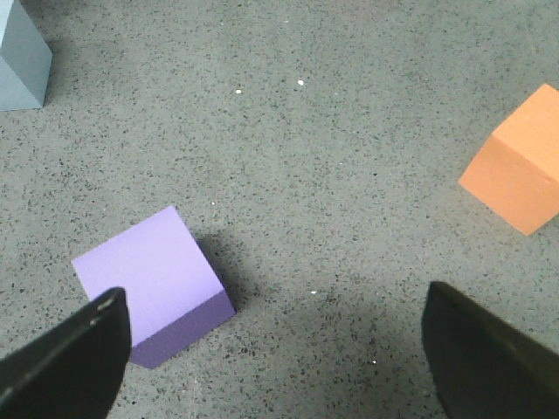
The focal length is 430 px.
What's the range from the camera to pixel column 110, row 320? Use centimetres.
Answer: 10
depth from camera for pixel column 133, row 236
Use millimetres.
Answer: 239
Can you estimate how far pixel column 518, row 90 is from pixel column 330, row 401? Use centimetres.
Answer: 29
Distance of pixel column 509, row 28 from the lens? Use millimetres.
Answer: 389
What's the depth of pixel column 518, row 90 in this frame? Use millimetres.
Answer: 357
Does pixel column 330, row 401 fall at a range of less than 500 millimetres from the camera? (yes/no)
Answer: Yes.
